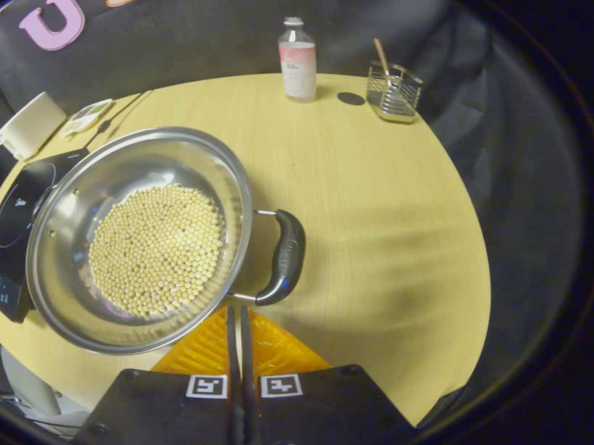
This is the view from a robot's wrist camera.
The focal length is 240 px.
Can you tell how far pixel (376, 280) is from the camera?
From where the picture was taken, pixel (376, 280) is about 22.5 cm away.
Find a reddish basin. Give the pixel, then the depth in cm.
This image doesn't seem to have a reddish basin in it.
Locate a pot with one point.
(141, 237)
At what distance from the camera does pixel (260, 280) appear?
The range from the camera to pixel (260, 280) is 21.7 cm.
